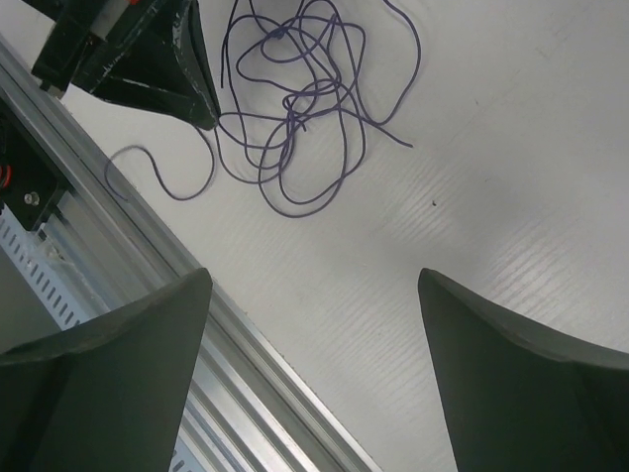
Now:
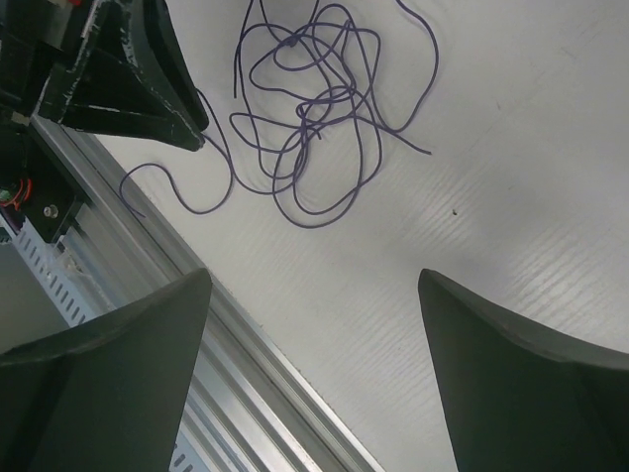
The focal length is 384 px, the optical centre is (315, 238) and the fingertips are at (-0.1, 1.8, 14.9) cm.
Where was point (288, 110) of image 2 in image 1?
[275, 101]
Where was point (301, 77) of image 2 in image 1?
[288, 69]
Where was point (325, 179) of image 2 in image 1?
[310, 170]
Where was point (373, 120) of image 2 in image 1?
[357, 113]
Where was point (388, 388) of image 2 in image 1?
[369, 371]
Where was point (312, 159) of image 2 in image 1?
[297, 150]
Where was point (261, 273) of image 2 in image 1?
[245, 260]
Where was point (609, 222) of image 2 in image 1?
[576, 214]
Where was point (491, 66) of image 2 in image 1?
[471, 63]
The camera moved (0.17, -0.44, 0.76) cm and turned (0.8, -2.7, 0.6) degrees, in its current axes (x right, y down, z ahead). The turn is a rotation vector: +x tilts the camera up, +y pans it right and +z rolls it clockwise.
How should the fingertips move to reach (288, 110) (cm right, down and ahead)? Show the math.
In image 1: (275, 101)
Lens distortion: small
Corrected for the turn = (275, 101) rotated by (-0.8, 2.7, -0.6) degrees = (292, 108)
Shift in x = 292 - 288 = 4 px, too small to triangulate
Depth ≈ 28.9 cm
Right of the camera = (x - centre x) * depth / focal length = (288 - 315) * 28.9 / 384 = -2.0 cm
Down from the camera = (y - centre y) * depth / focal length = (110 - 238) * 28.9 / 384 = -9.6 cm
From the fingertips = (right, down, depth) - fingertips = (-2.0, -9.6, 28.9) - (-0.1, 1.8, 14.9) = (-1.9, -11.4, 14.0) cm
Between the fingers? no
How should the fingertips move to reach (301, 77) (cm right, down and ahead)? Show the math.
In image 1: (288, 69)
Lens distortion: small
Corrected for the turn = (288, 69) rotated by (-0.8, 2.7, -0.6) degrees = (305, 76)
Shift in x = 305 - 301 = 4 px, too small to triangulate
Depth ≈ 28.5 cm
Right of the camera = (x - centre x) * depth / focal length = (301 - 315) * 28.5 / 384 = -1.0 cm
Down from the camera = (y - centre y) * depth / focal length = (77 - 238) * 28.5 / 384 = -11.9 cm
From the fingertips = (right, down, depth) - fingertips = (-1.0, -11.9, 28.5) - (-0.1, 1.8, 14.9) = (-0.9, -13.7, 13.6) cm
Between the fingers? no
